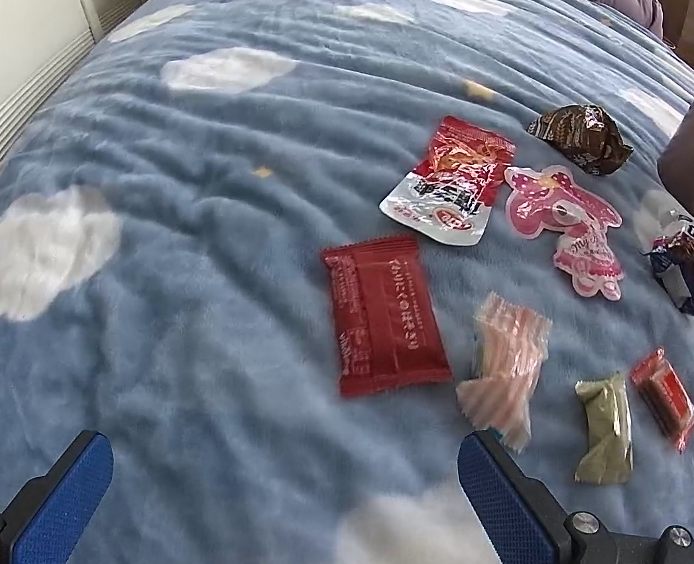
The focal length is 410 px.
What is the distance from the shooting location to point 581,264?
0.738 ft

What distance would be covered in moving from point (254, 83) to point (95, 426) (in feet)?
1.067

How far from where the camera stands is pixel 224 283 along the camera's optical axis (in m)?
0.224

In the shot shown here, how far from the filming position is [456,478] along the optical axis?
6.65 inches

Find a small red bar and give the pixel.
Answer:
(665,397)

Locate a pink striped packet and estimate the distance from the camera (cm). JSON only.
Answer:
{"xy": [506, 377], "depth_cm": 17.8}

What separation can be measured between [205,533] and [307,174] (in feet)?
0.735

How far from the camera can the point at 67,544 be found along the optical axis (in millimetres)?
63

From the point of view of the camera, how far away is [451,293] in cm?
22.1

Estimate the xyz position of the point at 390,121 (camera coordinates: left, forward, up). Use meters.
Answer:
(-0.038, 0.307, 0.128)

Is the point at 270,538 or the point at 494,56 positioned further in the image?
the point at 494,56

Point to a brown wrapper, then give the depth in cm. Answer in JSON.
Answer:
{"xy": [582, 138], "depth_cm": 25.9}

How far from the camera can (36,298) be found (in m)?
0.220

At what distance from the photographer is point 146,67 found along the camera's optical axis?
0.402 metres

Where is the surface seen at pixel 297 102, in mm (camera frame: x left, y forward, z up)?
(37, 321, 153)

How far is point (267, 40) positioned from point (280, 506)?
0.482 meters

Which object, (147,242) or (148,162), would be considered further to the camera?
(148,162)

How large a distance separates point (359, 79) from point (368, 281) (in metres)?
0.230

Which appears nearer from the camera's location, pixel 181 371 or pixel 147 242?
pixel 181 371

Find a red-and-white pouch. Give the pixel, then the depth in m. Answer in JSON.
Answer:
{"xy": [450, 181], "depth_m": 0.266}

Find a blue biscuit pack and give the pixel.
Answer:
(689, 274)

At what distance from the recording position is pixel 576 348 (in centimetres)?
20.5

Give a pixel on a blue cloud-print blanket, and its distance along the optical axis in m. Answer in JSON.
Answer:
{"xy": [175, 241], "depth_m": 0.245}
